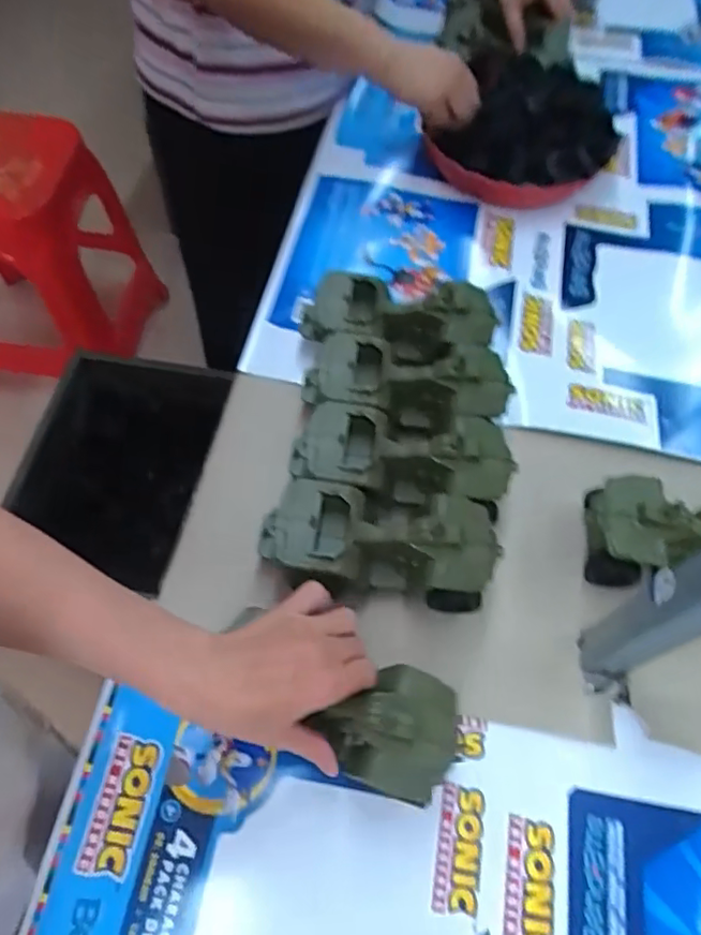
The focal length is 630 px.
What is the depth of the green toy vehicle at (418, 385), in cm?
59.6
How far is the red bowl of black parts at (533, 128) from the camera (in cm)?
76.1
